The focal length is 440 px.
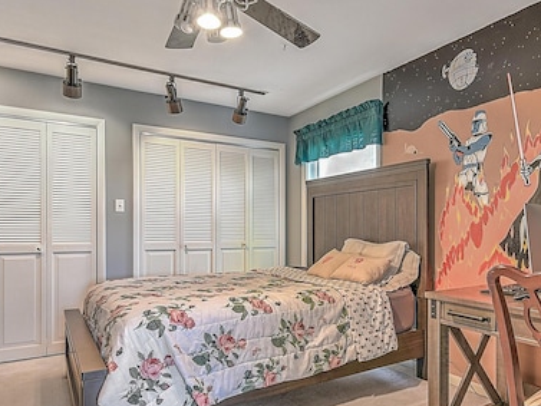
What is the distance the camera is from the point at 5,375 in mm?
3545

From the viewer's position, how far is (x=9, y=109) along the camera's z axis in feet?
13.2

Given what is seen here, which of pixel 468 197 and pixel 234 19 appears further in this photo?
pixel 468 197

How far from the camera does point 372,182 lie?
3.75 m

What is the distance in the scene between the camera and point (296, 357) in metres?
2.49

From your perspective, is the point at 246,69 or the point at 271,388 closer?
the point at 271,388

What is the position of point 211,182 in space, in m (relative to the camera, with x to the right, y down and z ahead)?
(-0.62, -0.21, 4.86)

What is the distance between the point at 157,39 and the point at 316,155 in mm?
1994

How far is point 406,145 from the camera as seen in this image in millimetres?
3560

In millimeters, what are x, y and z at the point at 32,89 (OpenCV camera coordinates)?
(-2042, -971, 4105)

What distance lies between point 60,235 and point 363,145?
9.36ft

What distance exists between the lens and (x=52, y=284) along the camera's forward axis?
4088 millimetres

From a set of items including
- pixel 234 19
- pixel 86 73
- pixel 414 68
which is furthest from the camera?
pixel 86 73

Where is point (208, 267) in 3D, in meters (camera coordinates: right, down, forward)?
(-0.64, 0.70, 4.78)

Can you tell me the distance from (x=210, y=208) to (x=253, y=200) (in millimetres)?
536

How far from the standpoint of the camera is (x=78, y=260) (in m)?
4.21

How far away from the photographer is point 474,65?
2.97m

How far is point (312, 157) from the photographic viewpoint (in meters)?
4.77

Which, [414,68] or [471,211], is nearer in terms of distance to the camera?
[471,211]

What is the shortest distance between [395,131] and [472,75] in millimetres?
835

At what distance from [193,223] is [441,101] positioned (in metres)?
2.75

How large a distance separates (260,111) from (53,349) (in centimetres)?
319

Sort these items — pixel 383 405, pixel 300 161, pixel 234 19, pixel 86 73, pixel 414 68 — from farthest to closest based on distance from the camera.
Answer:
pixel 300 161
pixel 86 73
pixel 414 68
pixel 383 405
pixel 234 19
